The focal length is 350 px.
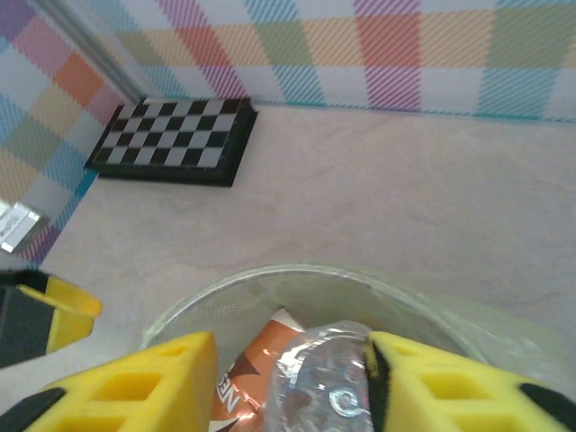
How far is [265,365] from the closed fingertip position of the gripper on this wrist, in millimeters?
168

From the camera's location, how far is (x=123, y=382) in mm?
70

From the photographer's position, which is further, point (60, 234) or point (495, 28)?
point (60, 234)

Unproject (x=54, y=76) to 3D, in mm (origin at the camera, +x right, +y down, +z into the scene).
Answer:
(-484, -296, 739)

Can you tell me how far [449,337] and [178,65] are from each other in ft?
2.474

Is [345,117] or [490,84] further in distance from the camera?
[345,117]

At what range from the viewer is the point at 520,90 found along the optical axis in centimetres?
50.2

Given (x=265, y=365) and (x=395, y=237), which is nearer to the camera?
(x=265, y=365)

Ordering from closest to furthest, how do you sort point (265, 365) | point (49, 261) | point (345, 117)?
point (265, 365) → point (345, 117) → point (49, 261)

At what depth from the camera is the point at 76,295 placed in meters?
0.379

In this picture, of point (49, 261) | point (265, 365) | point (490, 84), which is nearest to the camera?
point (265, 365)

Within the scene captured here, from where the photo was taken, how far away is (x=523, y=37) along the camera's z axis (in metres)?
0.438

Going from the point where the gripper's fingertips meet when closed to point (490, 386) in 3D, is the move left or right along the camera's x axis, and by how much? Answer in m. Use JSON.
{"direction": "right", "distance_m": 0.035}

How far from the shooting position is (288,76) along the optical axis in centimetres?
65.4

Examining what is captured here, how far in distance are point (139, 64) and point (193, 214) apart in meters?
0.407

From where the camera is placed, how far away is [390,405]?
0.072m

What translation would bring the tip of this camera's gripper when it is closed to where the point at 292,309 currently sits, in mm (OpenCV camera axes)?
(5, 35, 177)

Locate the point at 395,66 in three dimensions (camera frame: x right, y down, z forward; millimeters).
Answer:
(174, -235, 546)

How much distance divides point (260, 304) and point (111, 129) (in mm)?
698

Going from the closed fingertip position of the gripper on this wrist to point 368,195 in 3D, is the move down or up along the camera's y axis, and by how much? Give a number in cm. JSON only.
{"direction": "up", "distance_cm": 6.9}

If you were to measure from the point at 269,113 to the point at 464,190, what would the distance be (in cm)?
39.0

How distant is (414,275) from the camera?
47.4cm

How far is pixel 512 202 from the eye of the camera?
0.474m

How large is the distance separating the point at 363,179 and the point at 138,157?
0.452 metres

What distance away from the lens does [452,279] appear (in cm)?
45.6

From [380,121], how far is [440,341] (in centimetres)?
49.3

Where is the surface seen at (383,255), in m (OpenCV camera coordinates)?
(0.141, 0.054, 0.500)
